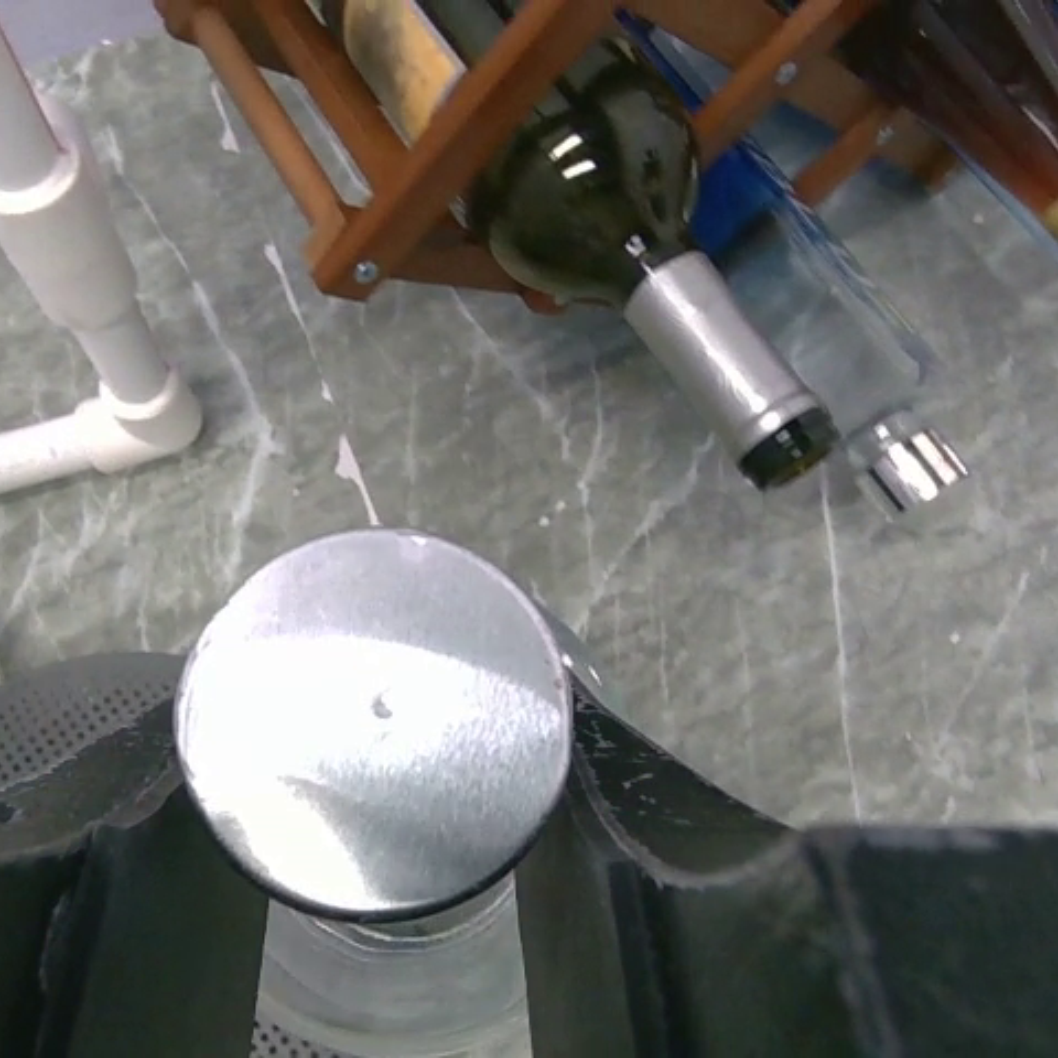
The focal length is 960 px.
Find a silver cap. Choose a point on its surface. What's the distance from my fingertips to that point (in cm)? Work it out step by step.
Where the fingertips would meet: pixel (403, 646), depth: about 14.9 cm
Silver cap: pixel (378, 715), depth: about 7.7 cm
Ahead = object depth - fingertip depth = 7.7 - 14.9 = -7.2 cm
Right of the fingertips: about 0.1 cm
Down from the fingertips: about -0.3 cm
Straight-line distance = sqrt(ahead^2 + right^2 + down^2) = sqrt((-7.2)^2 + 0.1^2 + (-0.3)^2) = 7.2 cm
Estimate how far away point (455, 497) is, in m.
0.424
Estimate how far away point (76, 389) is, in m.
0.445
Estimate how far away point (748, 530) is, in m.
0.417
